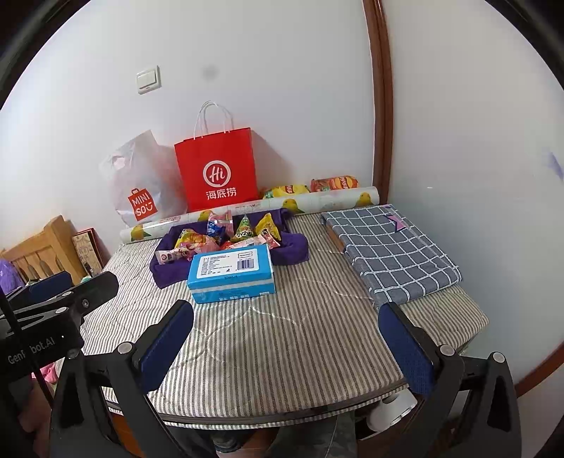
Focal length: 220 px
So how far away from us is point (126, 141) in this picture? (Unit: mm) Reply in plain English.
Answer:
Seen from the camera, point (126, 141) lies at a depth of 563 mm.
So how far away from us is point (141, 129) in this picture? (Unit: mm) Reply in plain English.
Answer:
Seen from the camera, point (141, 129) lies at a depth of 557 mm.
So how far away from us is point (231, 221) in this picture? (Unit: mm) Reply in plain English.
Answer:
Seen from the camera, point (231, 221) lies at a depth of 583 mm.
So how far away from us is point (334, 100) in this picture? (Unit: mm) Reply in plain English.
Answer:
Seen from the camera, point (334, 100) lies at a depth of 626 mm.
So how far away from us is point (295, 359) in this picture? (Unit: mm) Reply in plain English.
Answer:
Seen from the camera, point (295, 359) lies at a depth of 279 mm.
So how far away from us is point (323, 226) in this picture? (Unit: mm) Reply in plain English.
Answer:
Seen from the camera, point (323, 226) lies at a depth of 603 mm.
